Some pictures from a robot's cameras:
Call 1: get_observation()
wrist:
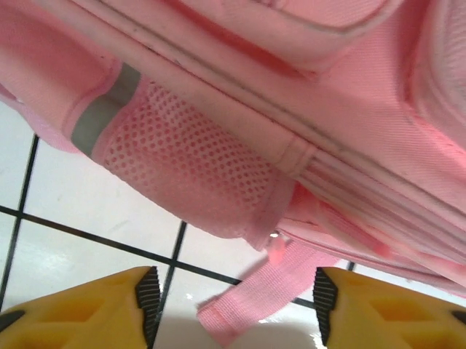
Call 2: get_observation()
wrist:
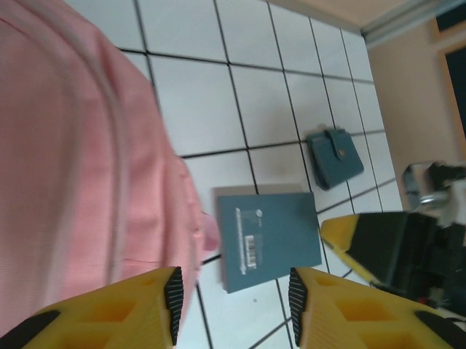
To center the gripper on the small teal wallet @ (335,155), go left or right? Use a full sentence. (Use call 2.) Compared with the jaws, the small teal wallet @ (335,155) is off to the right.
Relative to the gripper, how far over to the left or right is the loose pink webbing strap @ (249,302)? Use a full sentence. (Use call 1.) The TCP must translate sideways to align with the loose pink webbing strap @ (249,302), by 0.9 centimetres right.
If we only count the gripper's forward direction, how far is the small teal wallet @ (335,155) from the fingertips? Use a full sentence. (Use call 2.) The forward distance from the fingertips along the approach axis to the small teal wallet @ (335,155) is 31.7 centimetres.
